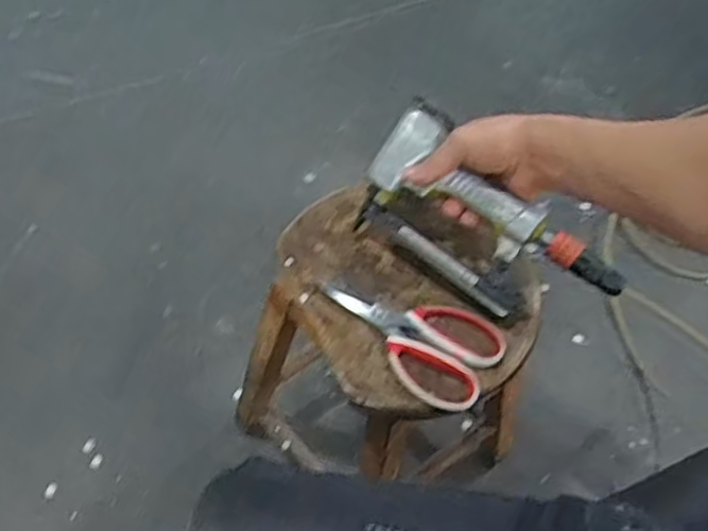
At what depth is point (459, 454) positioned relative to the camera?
0.913m

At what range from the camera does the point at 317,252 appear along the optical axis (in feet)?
2.381

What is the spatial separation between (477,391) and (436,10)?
0.982 metres

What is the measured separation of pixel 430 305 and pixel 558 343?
0.528 meters

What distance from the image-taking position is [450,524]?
478mm

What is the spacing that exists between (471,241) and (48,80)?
3.706ft

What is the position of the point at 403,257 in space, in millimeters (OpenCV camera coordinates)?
(48, -7, 719)

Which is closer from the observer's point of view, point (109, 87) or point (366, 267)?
point (366, 267)

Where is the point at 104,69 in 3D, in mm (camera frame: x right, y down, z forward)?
(-509, -395, 1423)

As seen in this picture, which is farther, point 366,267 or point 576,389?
point 576,389

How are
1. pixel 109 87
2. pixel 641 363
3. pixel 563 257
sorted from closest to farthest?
pixel 563 257, pixel 641 363, pixel 109 87

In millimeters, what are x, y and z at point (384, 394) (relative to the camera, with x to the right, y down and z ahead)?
(26, 118, 639)

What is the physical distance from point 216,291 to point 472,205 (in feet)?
2.019

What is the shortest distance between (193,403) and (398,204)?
575 millimetres

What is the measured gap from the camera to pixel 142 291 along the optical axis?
3.840ft

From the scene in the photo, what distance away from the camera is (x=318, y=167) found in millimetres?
1389

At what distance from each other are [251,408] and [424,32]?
2.779 ft

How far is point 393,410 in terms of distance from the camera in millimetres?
635

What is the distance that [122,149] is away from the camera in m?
1.434

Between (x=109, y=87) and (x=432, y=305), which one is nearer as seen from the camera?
(x=432, y=305)

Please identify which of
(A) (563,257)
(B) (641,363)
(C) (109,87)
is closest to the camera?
(A) (563,257)

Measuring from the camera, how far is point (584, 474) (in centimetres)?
104.6

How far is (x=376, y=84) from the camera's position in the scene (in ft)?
4.656
